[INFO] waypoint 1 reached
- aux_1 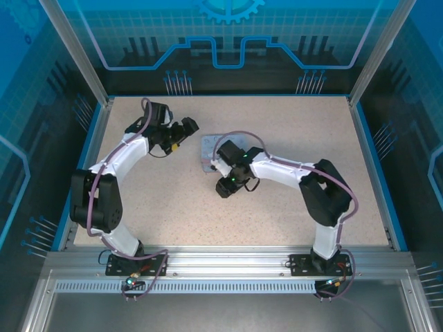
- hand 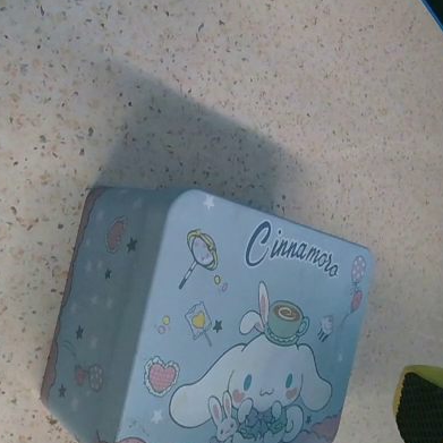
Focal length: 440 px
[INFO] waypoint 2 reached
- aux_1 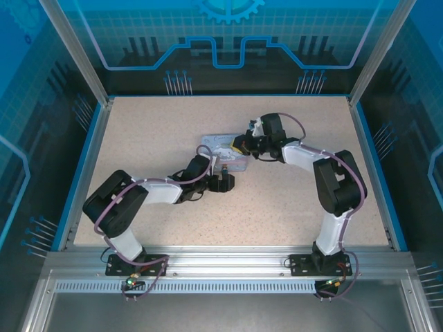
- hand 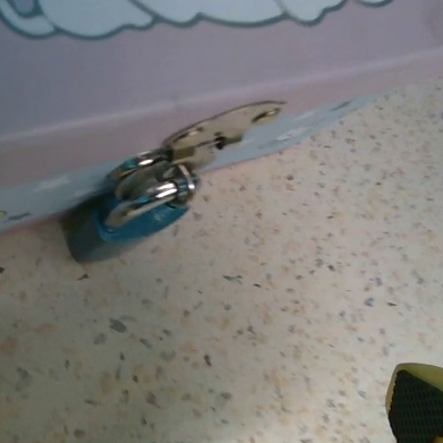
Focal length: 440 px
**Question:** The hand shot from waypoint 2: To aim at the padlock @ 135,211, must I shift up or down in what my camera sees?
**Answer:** up

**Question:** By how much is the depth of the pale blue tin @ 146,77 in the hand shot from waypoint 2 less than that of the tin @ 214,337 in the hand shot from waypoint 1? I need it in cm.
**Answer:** 14.8 cm

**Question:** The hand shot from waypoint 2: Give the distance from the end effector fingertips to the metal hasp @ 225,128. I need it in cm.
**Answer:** 5.5 cm

